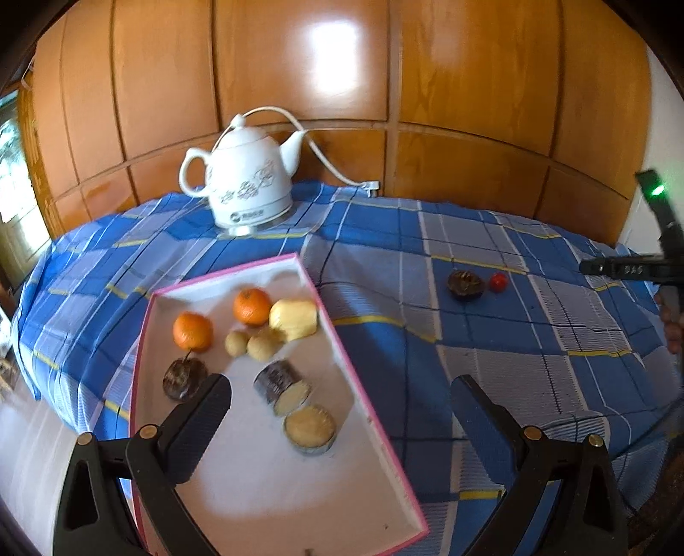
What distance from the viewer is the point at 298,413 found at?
6.51 inches

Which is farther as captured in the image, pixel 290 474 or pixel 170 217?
pixel 170 217

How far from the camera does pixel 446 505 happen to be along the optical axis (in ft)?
0.44

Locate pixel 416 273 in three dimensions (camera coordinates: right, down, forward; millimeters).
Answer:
(100, -33, 332)

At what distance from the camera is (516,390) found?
20.0cm

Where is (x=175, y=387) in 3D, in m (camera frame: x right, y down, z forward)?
(-0.138, 0.075, 0.180)

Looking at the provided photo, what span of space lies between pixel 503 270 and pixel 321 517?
0.39 metres

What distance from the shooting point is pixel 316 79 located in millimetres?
391

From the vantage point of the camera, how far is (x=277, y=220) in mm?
430

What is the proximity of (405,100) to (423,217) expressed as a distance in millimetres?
249

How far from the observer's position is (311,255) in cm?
33.4

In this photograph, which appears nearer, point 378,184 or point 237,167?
point 237,167

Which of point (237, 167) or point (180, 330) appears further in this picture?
point (237, 167)

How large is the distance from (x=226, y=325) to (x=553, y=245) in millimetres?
605

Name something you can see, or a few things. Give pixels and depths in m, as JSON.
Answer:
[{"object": "tray", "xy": [380, 431], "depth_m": 0.154}]

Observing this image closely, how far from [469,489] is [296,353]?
7.50 inches

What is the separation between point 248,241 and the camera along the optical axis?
39.1cm

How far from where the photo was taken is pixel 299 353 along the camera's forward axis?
23.5 cm
